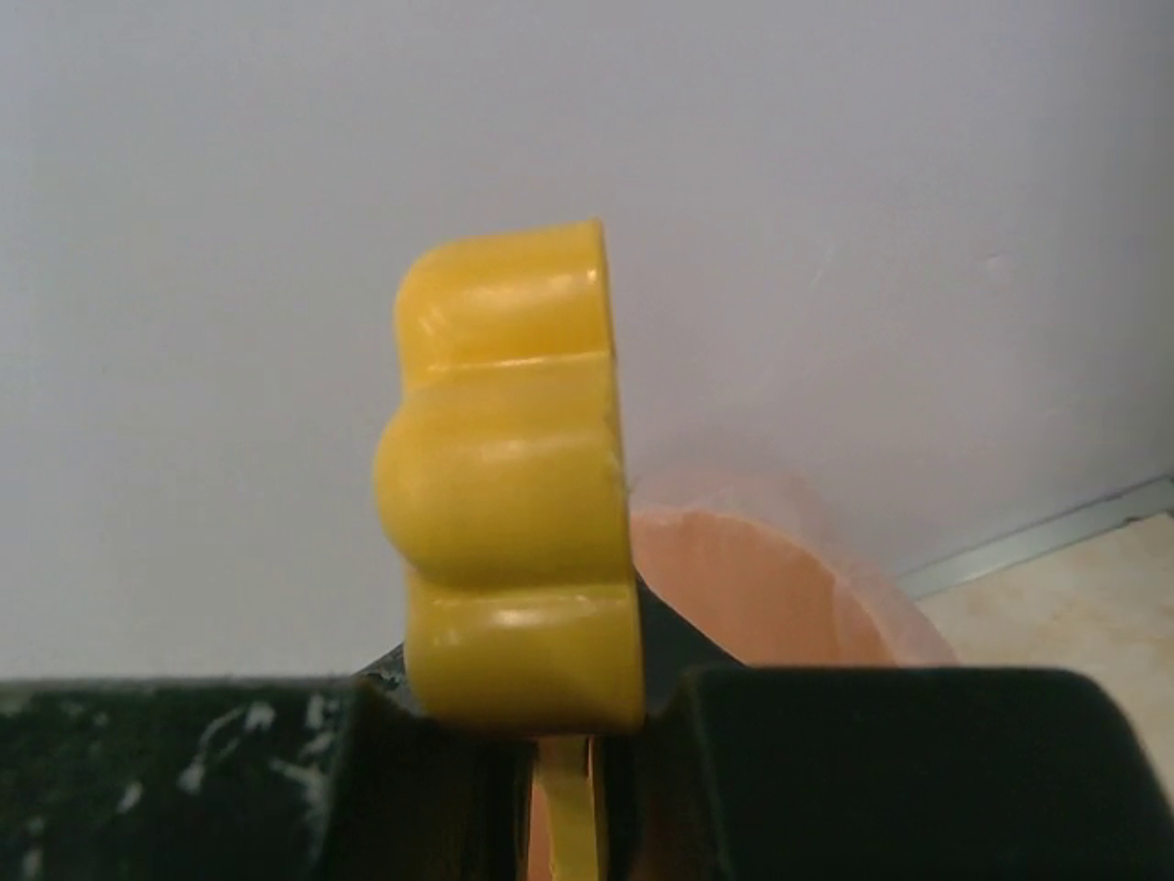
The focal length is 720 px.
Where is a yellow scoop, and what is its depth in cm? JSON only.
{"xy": [514, 533], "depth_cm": 5.8}
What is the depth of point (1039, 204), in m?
0.332
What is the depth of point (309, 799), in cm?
3.0
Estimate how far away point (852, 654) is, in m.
0.253
